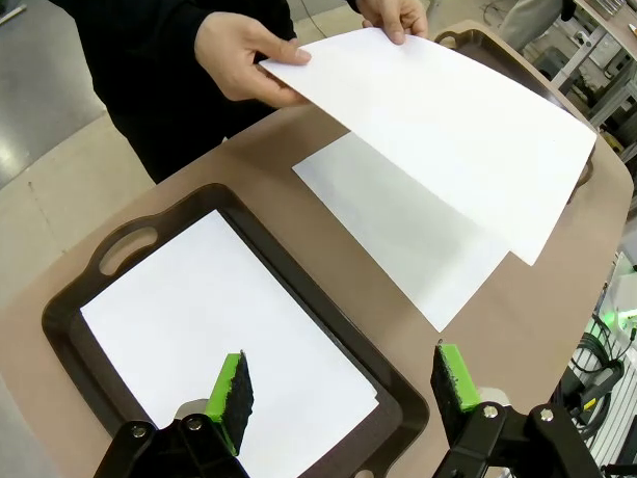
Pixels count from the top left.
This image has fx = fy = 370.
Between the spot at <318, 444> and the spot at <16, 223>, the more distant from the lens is the spot at <16, 223>.
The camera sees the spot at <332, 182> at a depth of 0.511 m.
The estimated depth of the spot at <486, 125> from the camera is 0.305 m.
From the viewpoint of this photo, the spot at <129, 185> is 1.386 m away.
